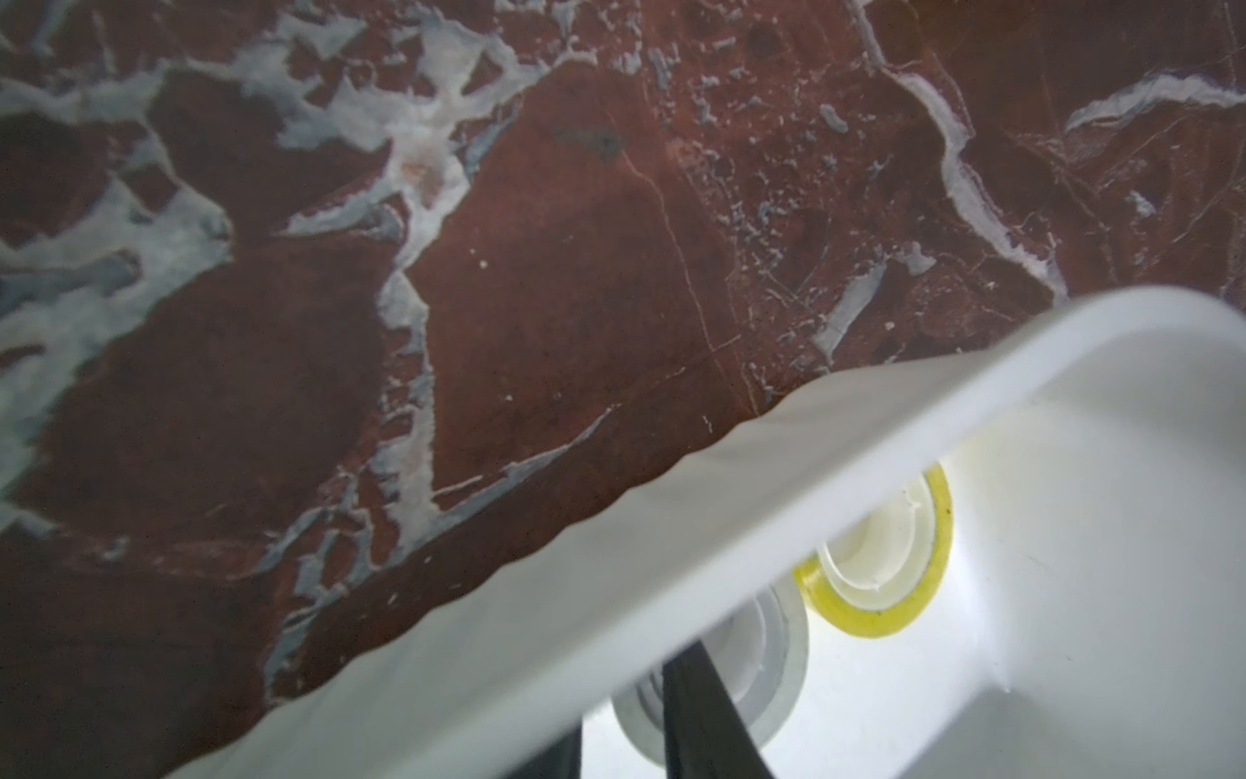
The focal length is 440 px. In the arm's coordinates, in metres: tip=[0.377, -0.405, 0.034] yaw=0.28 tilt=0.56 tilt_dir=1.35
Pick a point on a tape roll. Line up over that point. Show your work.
Tape roll: at (871, 623)
Where the gripper would land: (605, 605)
Offset right in the picture ~ 0.060 m
Offset up in the picture ~ -0.003 m
Picture right, in the arm's axes = (cos(yaw), sin(yaw)) = (cos(0.28), sin(0.28)) = (0.961, 0.276)
Picture up, in the arm's axes = (-sin(yaw), cos(yaw)) = (-0.276, 0.961)
Move = offset right * picture right + offset up * picture up = 0.060 * (0.961, 0.276) + (-0.003) * (-0.276, 0.961) = (0.058, 0.014) m
Goal = tip + move = (0.377, -0.405) + (0.058, 0.014) = (0.435, -0.391) m
Distance to move = sqrt(0.058**2 + 0.014**2) = 0.060 m
Already lined up (within 0.02 m)? 0.060 >= 0.02, so no
